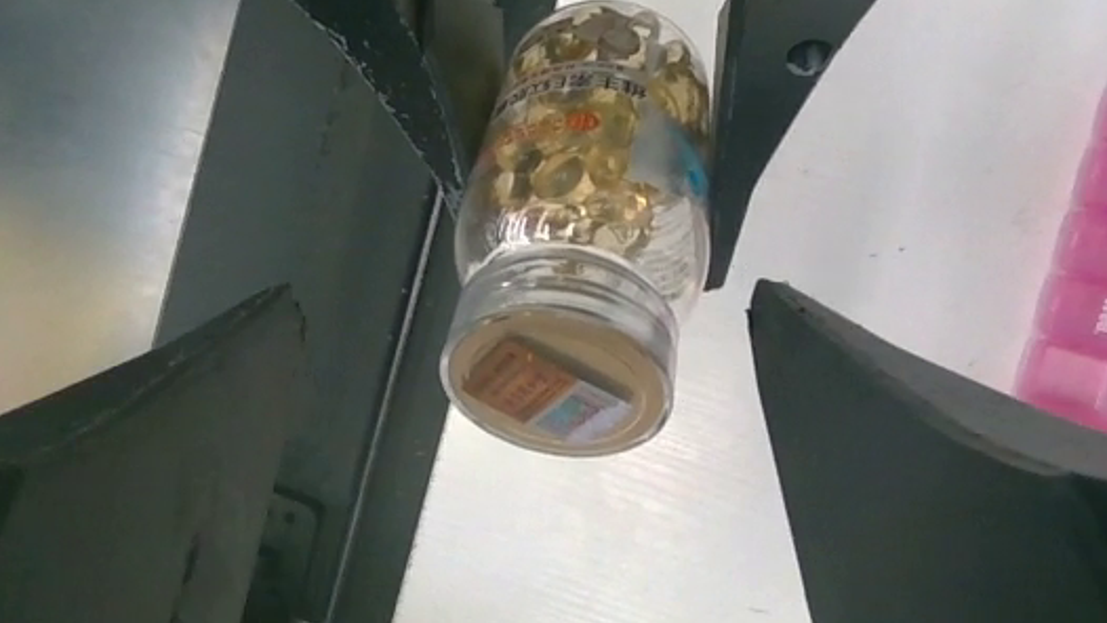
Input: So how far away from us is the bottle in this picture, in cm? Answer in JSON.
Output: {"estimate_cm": 15}
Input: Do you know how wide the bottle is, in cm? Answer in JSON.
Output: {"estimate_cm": 5}
